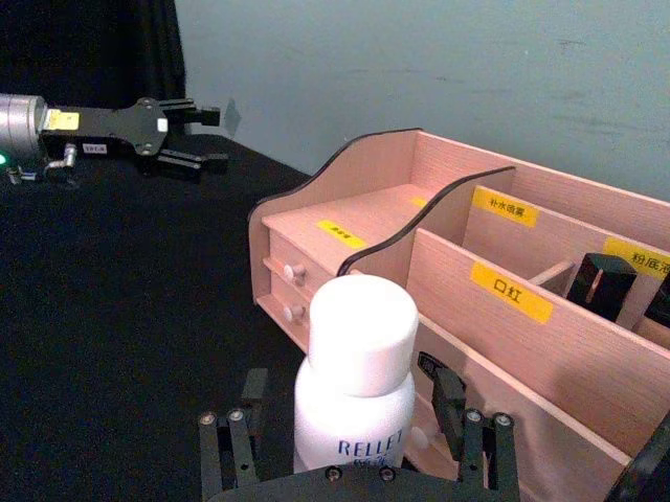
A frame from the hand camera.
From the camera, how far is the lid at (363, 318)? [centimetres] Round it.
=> roughly 13 cm
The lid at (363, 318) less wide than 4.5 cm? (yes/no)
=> yes
